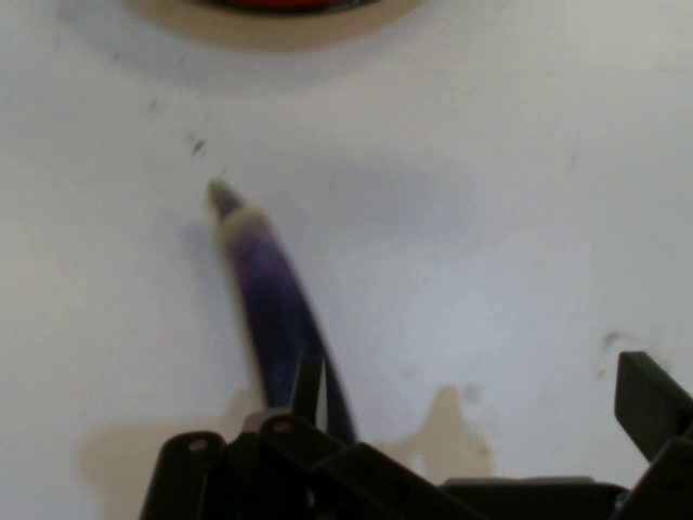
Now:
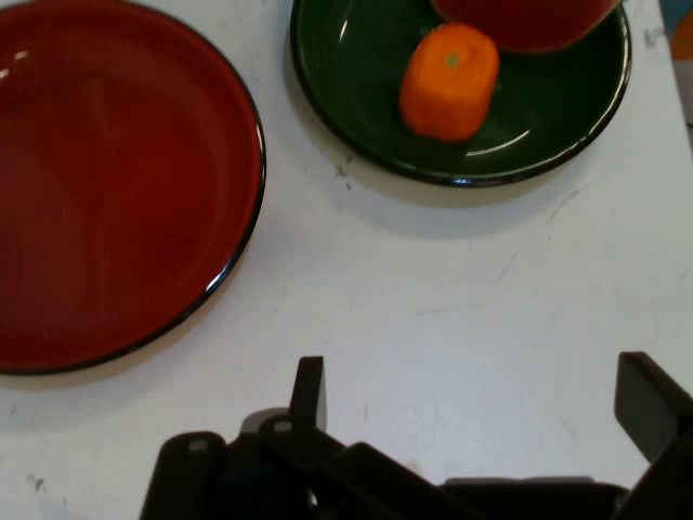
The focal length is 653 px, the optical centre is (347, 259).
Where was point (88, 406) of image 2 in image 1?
[262, 81]
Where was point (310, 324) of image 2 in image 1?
[525, 50]
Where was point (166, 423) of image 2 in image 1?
[345, 118]
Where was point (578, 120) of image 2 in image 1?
out of view
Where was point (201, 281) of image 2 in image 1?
out of view
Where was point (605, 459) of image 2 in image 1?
out of view
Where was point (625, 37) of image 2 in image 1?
out of view
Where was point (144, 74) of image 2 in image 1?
out of view
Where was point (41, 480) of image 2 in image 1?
[202, 145]
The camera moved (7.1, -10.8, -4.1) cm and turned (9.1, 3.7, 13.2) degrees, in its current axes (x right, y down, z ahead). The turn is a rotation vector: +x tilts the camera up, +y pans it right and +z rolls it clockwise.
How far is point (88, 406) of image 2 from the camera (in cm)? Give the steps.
In image 1: (262, 81)
Lens distortion: small
With the camera's turn undone = (262, 81) rotated by (-9.1, -3.7, -13.2) degrees = (196, 215)
Parallax in y = 215 - 406 = -191 px
Pixels from centre = 215 - 259 = -44 px
Depth = (focal length * move down - pixels from centre * move ahead) / parallax = (653 * (-10.8) - (-44) * (-4.1)) / (-191) = (-7052.4 - 180.4) / (-191) = -7232.8 / (-191) = 37.9 cm
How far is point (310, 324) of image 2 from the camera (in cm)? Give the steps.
In image 1: (525, 50)
Lens distortion: small
With the camera's turn undone = (525, 50) rotated by (-9.1, -3.7, -13.2) degrees = (437, 133)
Parallax in y = 133 - 324 = -191 px
Pixels from centre = 133 - 259 = -126 px
Depth = (focal length * move down - pixels from centre * move ahead) / parallax = (653 * (-10.8) - (-126) * (-4.1)) / (-191) = (-7052.4 - 516.6) / (-191) = -7569 / (-191) = 39.6 cm
